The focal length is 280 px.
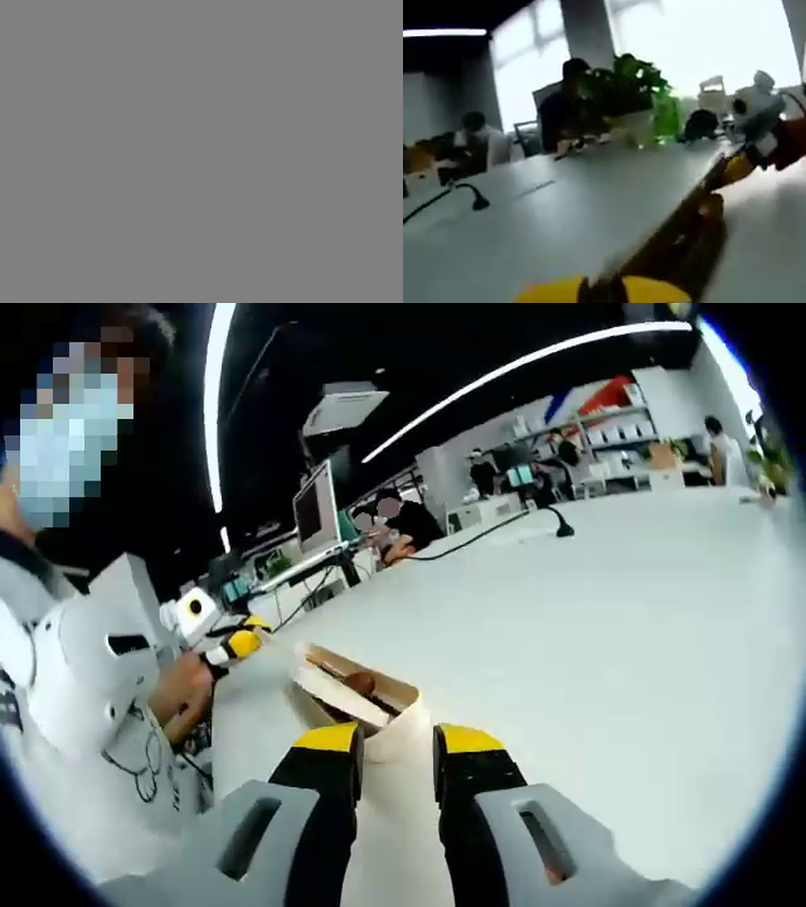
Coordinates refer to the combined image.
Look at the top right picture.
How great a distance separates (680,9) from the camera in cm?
240.0

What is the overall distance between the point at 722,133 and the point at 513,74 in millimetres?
3833

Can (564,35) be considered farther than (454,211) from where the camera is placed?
Yes

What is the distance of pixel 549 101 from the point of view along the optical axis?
1.934 meters

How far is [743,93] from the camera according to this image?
0.363 m

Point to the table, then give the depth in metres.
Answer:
[435, 266], 0.288 metres

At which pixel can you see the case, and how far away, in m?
(698, 224), 0.258 m

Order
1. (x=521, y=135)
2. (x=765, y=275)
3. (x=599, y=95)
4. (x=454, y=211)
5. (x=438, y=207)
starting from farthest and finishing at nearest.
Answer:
1. (x=521, y=135)
2. (x=599, y=95)
3. (x=438, y=207)
4. (x=454, y=211)
5. (x=765, y=275)

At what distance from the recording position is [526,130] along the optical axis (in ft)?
7.208

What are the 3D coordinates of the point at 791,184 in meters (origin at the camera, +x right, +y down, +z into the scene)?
(0.266, 0.046, 0.331)

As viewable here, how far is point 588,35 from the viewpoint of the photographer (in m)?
3.092

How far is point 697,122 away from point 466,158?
2.612 meters

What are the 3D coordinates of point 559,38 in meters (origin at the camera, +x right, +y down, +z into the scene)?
(-0.585, -1.457, 3.375)

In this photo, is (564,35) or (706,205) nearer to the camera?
(706,205)

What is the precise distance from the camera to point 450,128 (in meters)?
4.916

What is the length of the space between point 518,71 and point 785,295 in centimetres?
431.3

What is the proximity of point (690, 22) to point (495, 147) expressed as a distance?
226.8cm

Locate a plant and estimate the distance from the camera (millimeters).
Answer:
[630,90], 1058 millimeters

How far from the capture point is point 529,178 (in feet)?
2.629

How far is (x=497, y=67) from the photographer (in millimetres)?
4300
